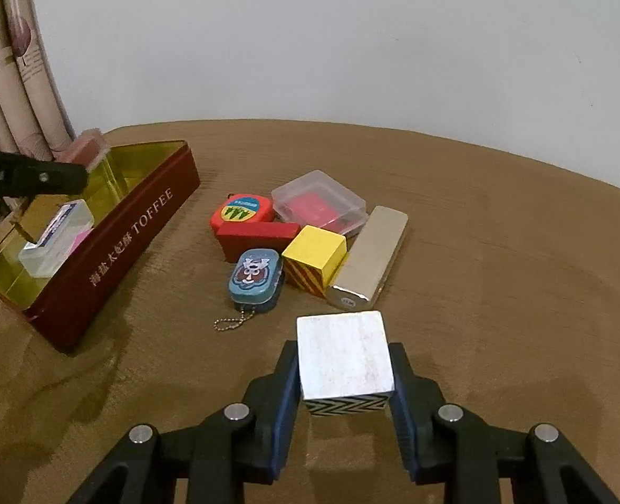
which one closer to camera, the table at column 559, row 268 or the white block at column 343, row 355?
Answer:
white block
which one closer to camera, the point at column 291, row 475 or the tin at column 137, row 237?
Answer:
point at column 291, row 475
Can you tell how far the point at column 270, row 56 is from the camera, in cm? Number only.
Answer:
37.6
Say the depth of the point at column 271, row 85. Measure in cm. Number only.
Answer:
40.8
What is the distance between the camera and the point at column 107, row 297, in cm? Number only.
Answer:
23.2
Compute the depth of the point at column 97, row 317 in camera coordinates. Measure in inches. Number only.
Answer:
8.7
